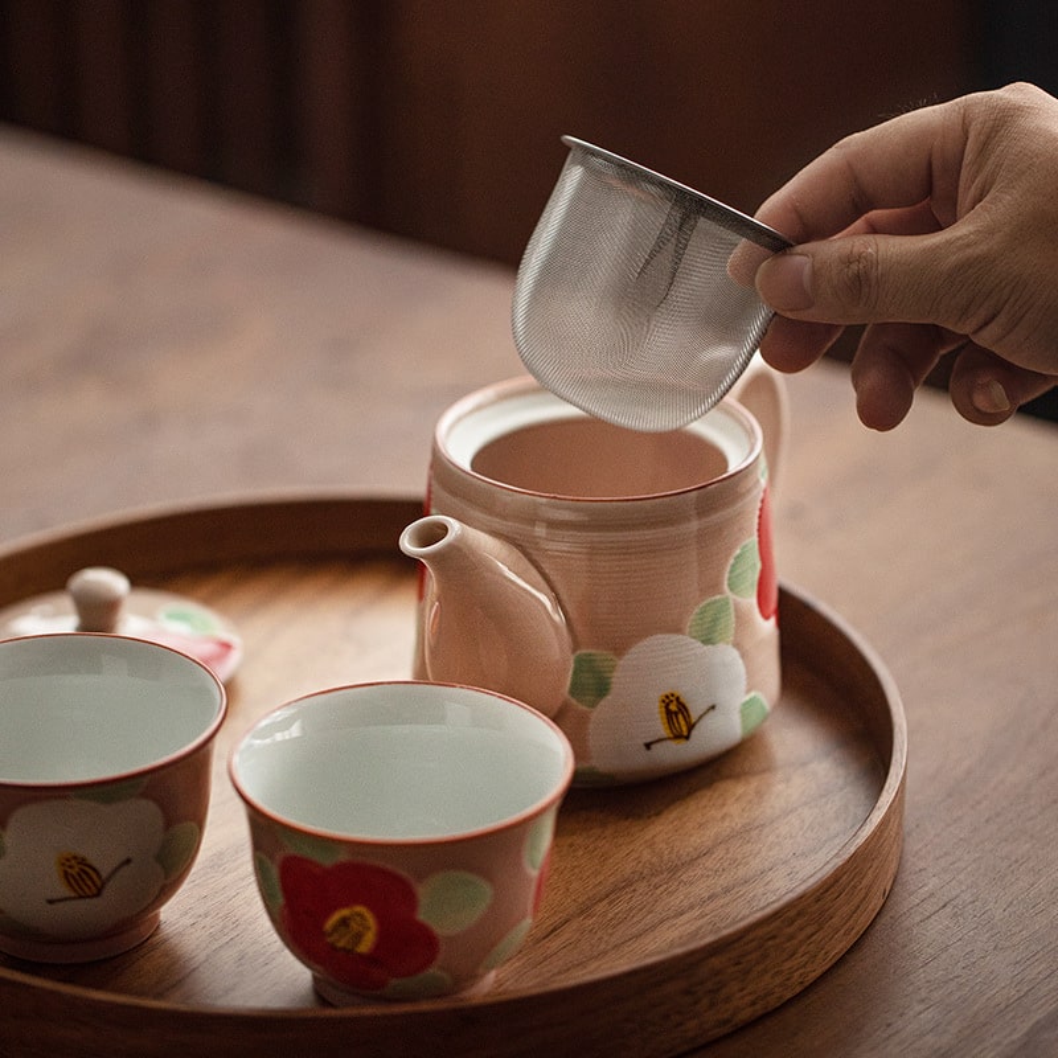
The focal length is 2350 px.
far object the metal tea strainer vs the teacup rim at pixel (410, 840): metal tea strainer
far object the spot at (448, 623) vs the spot at (479, 845): spot at (448, 623)
true distance the metal tea strainer at pixel (639, 292) to the teacup foot at pixel (364, 1000) (inches): 8
